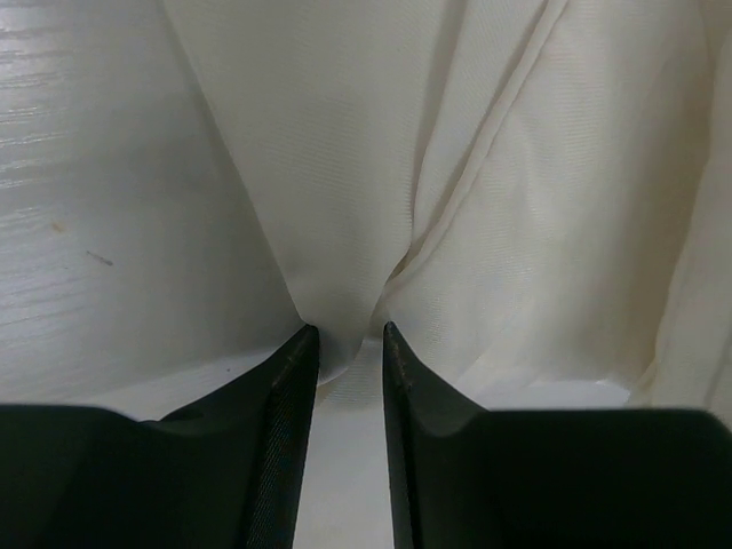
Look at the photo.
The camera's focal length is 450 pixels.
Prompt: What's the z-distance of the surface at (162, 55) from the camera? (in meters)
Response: 0.09 m

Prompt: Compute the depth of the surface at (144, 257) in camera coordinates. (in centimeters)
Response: 11 cm

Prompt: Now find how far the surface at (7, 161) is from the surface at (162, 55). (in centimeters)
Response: 4 cm

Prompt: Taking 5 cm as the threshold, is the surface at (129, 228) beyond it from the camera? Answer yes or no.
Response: Yes

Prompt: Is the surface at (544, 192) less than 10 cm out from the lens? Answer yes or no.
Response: No

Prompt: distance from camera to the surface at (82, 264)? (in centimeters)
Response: 11 cm

